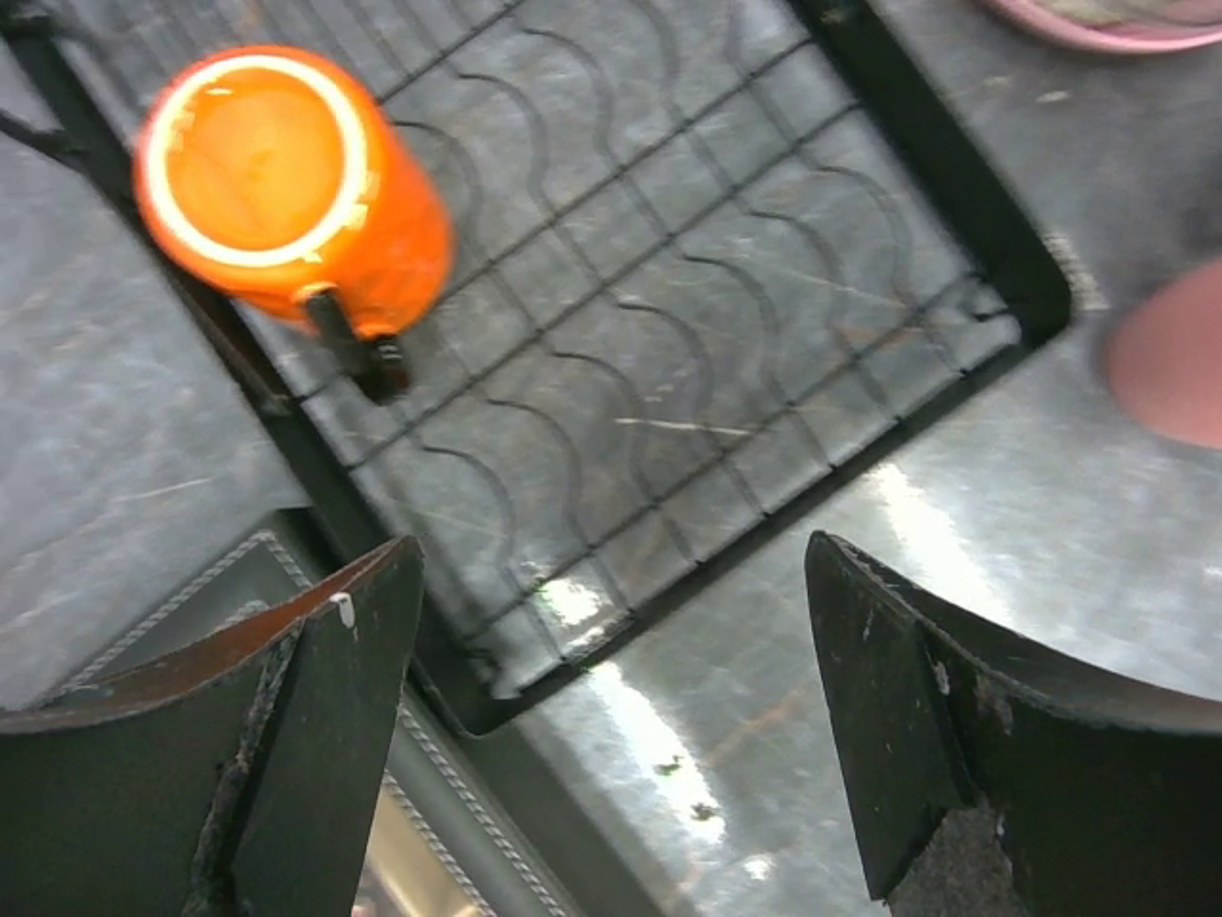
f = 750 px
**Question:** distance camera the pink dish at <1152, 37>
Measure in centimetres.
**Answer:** 32.0 centimetres

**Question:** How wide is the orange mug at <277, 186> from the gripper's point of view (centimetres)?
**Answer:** 7.9 centimetres

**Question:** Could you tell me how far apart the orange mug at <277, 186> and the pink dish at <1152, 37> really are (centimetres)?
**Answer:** 36.3 centimetres

